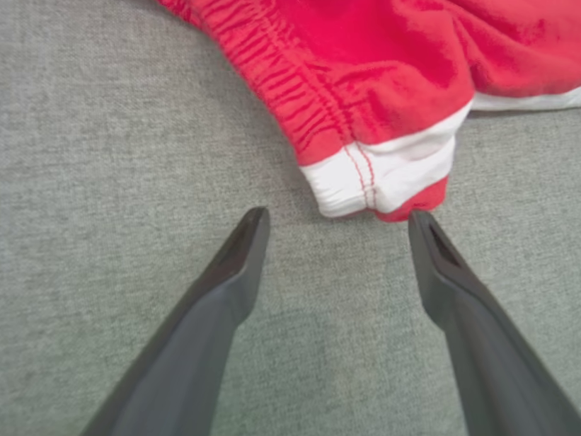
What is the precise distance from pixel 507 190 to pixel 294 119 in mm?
99

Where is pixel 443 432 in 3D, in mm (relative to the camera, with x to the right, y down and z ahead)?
(55, 77, 120)

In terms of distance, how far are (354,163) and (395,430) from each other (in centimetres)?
9.2

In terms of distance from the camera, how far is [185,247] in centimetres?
10.7

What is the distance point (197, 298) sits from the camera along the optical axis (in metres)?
0.080

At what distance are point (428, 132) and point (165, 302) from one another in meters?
0.088

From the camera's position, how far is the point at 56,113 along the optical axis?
10.6 cm

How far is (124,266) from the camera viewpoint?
104 millimetres

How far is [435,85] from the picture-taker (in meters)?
0.089

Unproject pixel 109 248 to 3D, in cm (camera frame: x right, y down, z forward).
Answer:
(-5.1, 0.9, 10.4)

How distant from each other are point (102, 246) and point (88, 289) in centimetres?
1.2

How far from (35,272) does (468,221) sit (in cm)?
14.1

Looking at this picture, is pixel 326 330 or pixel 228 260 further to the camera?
pixel 326 330

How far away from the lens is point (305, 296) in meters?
0.113

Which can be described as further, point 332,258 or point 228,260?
point 332,258

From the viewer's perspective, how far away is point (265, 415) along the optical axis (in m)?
0.108

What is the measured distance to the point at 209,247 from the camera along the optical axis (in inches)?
4.27

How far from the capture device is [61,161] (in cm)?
10.4

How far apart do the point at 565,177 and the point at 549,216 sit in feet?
0.072

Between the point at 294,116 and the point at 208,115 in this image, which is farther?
the point at 208,115

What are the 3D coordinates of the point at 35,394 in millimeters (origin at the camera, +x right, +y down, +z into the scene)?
(-67, 47, 97)
